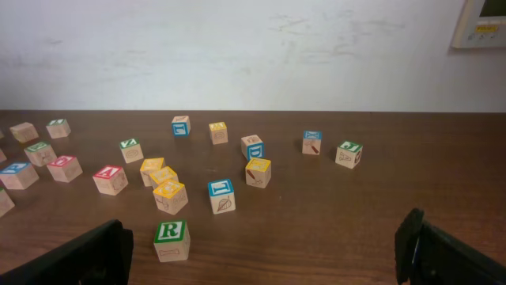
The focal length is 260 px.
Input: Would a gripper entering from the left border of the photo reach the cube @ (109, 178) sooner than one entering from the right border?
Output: Yes
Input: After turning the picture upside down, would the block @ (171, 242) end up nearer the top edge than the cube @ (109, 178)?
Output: Yes
